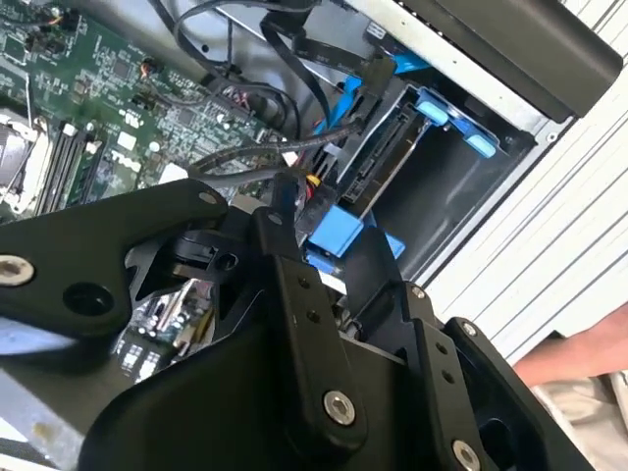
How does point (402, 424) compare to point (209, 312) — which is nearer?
point (402, 424)

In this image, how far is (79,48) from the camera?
11.94 inches

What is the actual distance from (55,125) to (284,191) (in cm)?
28.7

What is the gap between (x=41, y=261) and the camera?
6.7cm

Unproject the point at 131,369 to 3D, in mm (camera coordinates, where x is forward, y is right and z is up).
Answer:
(412, -193, -145)

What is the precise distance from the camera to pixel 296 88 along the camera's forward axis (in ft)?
1.072

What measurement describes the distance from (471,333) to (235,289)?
0.236 feet

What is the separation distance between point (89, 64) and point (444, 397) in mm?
351

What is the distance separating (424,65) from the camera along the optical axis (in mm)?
176

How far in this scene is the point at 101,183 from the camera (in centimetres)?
35.4

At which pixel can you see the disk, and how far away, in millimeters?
[387, 163], 210 millimeters

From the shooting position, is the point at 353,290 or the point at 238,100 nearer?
the point at 353,290

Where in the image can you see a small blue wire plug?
(338,235)

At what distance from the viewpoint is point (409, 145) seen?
20.6 cm

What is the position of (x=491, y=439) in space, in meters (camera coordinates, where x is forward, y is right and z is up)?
(0.096, 0.044, -0.051)

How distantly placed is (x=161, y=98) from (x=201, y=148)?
0.166 feet

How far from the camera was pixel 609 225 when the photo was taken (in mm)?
389

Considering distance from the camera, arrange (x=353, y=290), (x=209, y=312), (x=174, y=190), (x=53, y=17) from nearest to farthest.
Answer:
1. (x=174, y=190)
2. (x=353, y=290)
3. (x=53, y=17)
4. (x=209, y=312)

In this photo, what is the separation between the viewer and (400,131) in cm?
20.2
